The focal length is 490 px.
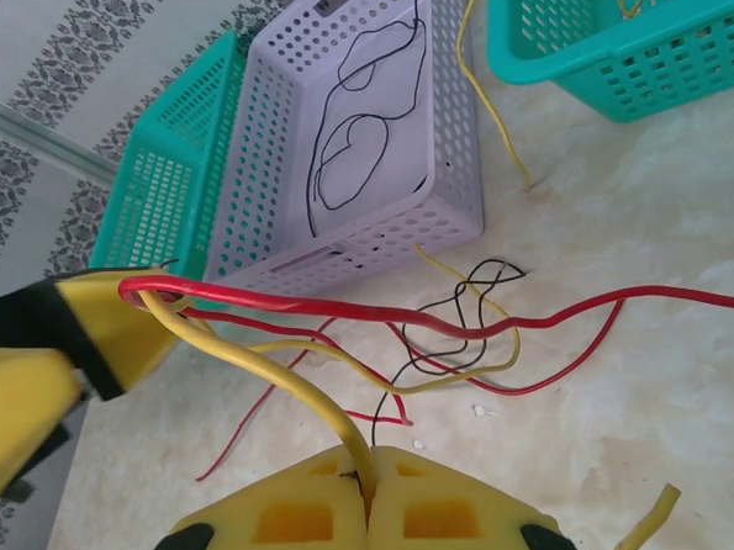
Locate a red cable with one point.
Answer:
(379, 310)

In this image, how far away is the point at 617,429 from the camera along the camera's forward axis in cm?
25.3

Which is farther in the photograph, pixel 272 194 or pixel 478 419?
pixel 272 194

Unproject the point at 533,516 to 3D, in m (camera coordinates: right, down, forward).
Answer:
(0.023, 0.033, 0.065)

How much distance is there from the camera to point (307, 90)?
0.614 m

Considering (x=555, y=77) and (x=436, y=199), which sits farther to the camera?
(x=436, y=199)

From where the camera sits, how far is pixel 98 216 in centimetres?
88.2

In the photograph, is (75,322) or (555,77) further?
(555,77)

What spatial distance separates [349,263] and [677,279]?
22.5cm

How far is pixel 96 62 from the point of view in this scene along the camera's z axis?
689 mm

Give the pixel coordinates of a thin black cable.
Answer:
[459,308]

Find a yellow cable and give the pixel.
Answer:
(255,357)

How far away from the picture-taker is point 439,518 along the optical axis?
0.071 meters

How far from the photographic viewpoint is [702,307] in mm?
248

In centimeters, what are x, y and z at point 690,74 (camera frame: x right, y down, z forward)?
(17.2, -10.7, 25.9)

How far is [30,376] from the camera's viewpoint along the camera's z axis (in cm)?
13.1

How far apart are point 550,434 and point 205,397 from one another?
37.9 cm

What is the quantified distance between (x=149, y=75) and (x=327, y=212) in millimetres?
416

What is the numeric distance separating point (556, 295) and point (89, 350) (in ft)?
0.856

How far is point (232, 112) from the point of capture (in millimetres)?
532
